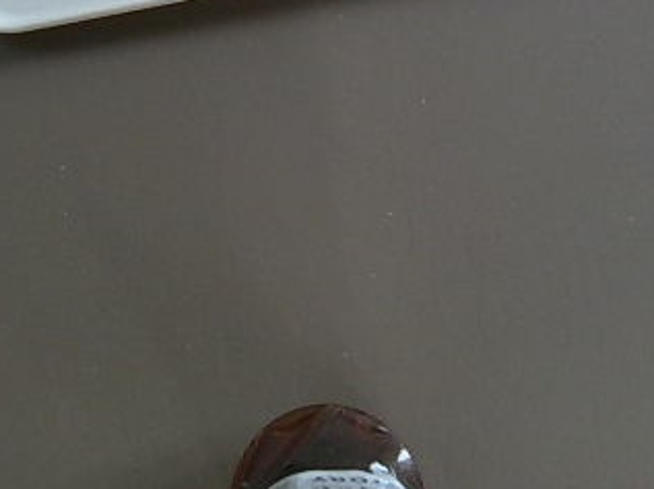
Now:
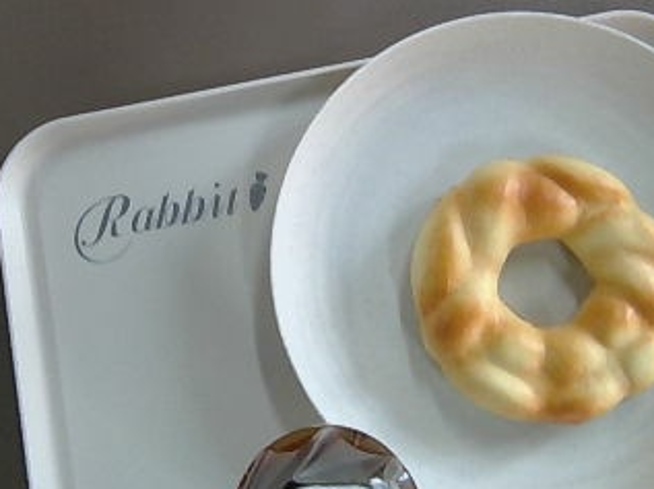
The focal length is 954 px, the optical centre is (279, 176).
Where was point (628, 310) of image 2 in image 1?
out of view
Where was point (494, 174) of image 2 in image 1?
out of view
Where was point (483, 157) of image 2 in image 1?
out of view
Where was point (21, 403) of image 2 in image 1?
out of view
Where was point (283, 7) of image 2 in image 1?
out of view
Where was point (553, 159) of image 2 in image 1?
out of view
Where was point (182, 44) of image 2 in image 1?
out of view
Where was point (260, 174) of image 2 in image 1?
out of view
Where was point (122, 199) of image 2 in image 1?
out of view
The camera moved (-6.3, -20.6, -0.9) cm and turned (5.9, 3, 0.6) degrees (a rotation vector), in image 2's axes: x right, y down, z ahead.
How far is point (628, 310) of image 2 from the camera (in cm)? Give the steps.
In image 1: out of view, so can't triangulate
Depth ≈ 36.4 cm
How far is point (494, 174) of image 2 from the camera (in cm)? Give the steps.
In image 1: out of view, so can't triangulate
Depth ≈ 37.8 cm
